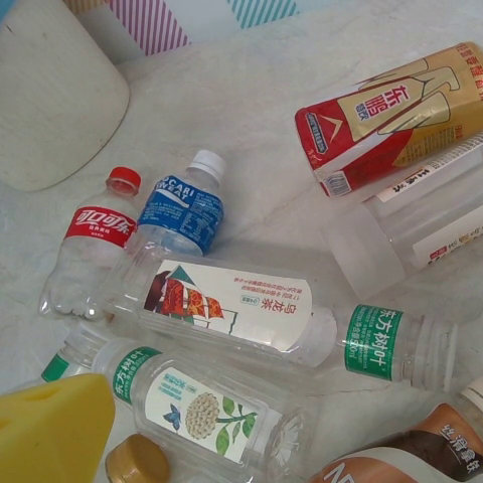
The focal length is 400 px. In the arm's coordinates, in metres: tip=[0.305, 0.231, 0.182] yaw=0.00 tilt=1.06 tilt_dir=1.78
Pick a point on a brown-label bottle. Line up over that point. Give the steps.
Brown-label bottle: at (441, 450)
Going straight down, the gripper lands at: (398, 444)
Error right in the picture: about 0.019 m
Error up in the picture: about -0.003 m
Picture right, in the arm's axes = (cos(yaw), sin(yaw)) = (cos(0.00), sin(0.00)) = (1.000, 0.000)
Picture up, in the arm's axes = (-sin(yaw), cos(yaw)) = (0.000, 1.000)
Move = error right * picture right + error up * picture up = 0.019 * (1.000, 0.000) + (-0.003) * (0.000, 1.000) = (0.019, -0.003) m
New position = tip + move = (0.305, 0.231) + (0.019, -0.003) = (0.324, 0.228) m
Length of the move = sqrt(0.019^2 + (-0.003)^2) = 0.019 m
Lined up before the move (within 0.02 m)? 0.019 < 0.02, so yes
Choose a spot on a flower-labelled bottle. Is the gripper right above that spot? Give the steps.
Flower-labelled bottle: at (232, 427)
Going straight down, the gripper lands at: (398, 444)
Error right in the picture: about -0.084 m
Error up in the picture: about 0.010 m
Picture right, in the arm's axes = (cos(yaw), sin(yaw)) = (cos(0.00), sin(0.00)) = (1.000, 0.000)
Picture up, in the arm's axes = (-sin(yaw), cos(yaw)) = (0.000, 1.000)
Move = error right * picture right + error up * picture up = -0.084 * (1.000, 0.000) + 0.010 * (0.000, 1.000) = (-0.084, 0.010) m
New position = tip + move = (0.305, 0.231) + (-0.084, 0.010) = (0.221, 0.241) m
Length of the move = sqrt((-0.084)^2 + 0.010^2) = 0.085 m
Lined up (within 0.02 m)? 0.085 >= 0.02, so no
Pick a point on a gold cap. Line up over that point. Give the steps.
Gold cap: at (137, 462)
Going straight down, the gripper lands at: (398, 444)
Error right in the picture: about -0.162 m
Error up in the picture: about -0.004 m
Picture right, in the arm's axes = (cos(yaw), sin(yaw)) = (cos(0.00), sin(0.00)) = (1.000, 0.000)
Picture up, in the arm's axes = (-sin(yaw), cos(yaw)) = (0.000, 1.000)
Move = error right * picture right + error up * picture up = -0.162 * (1.000, 0.000) + (-0.004) * (0.000, 1.000) = (-0.162, -0.004) m
New position = tip + move = (0.305, 0.231) + (-0.162, -0.004) = (0.143, 0.227) m
Length of the move = sqrt((-0.162)^2 + (-0.004)^2) = 0.162 m
Lined up before the move (within 0.02 m)? 0.162 >= 0.02, so no
